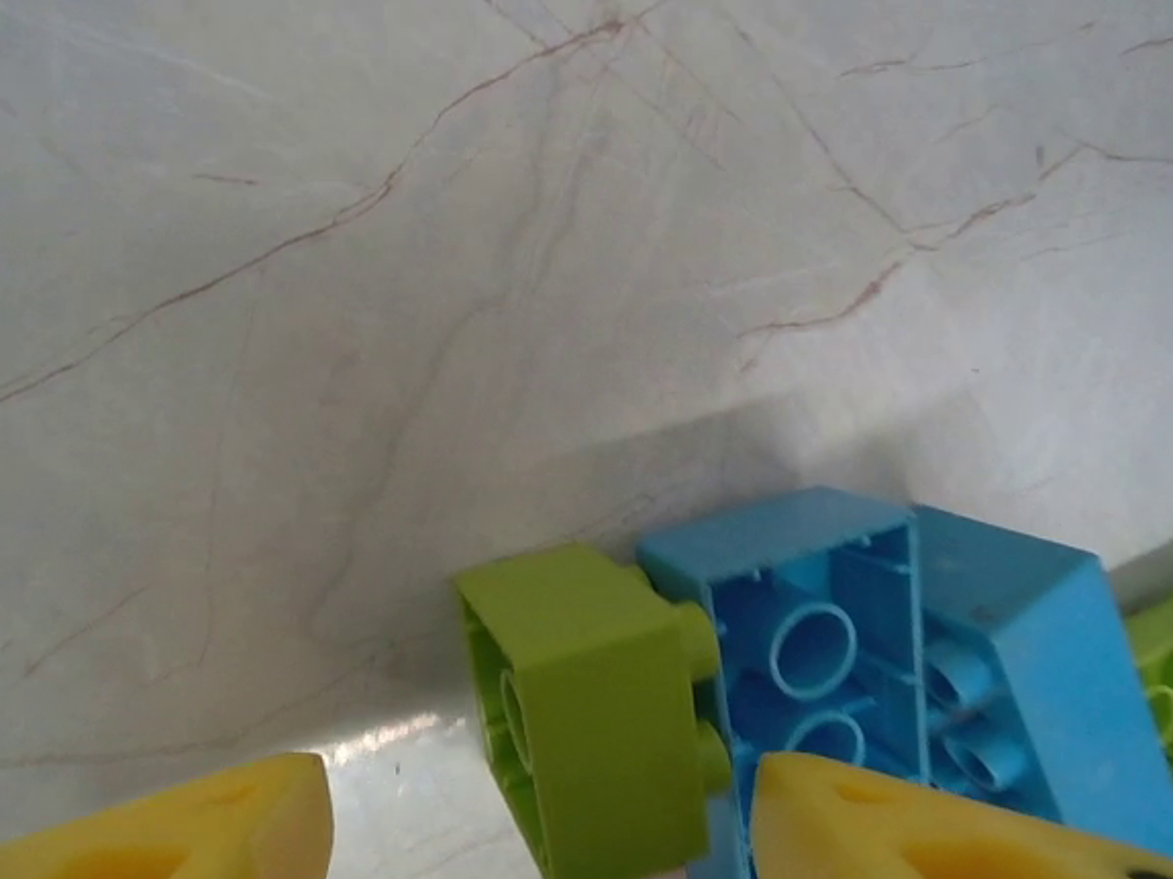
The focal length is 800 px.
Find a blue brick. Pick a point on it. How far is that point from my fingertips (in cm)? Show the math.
Where the fingertips would meet: at (541, 795), depth: about 9.3 cm
Blue brick: at (1043, 729), depth: about 10.7 cm
Forward = object depth - fingertip depth = 10.7 - 9.3 = 1.4 cm
Right of the fingertips: about 6.8 cm
Down from the fingertips: about -0.3 cm
Straight-line distance = sqrt(forward^2 + right^2 + down^2) = sqrt(1.4^2 + 6.8^2 + (-0.3)^2) = 6.9 cm
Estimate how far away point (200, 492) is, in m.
0.098
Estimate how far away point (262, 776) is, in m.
0.082
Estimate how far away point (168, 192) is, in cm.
9.1
